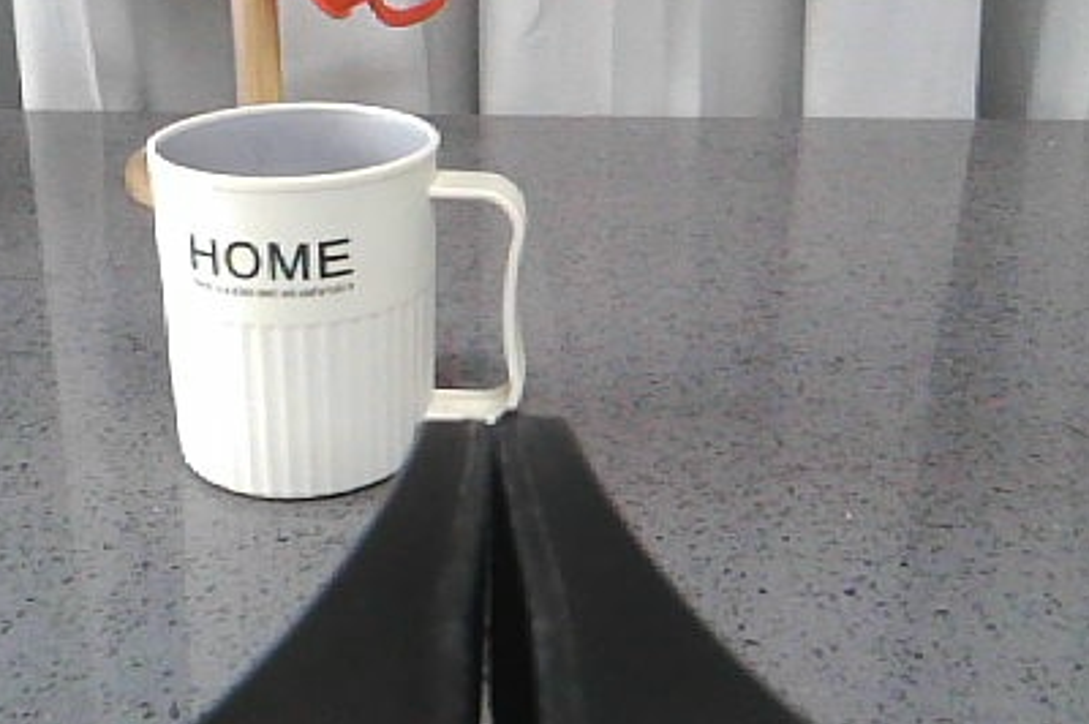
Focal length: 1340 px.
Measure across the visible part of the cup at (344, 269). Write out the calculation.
Actual size ≈ 11.8 cm
Opposite edges: (328, 103), (365, 483)
Apparent size = √((365 - 328)² + (483 - 103)²) = 382 px
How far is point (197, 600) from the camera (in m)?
0.337
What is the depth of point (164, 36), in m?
0.801
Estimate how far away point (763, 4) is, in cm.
76.2
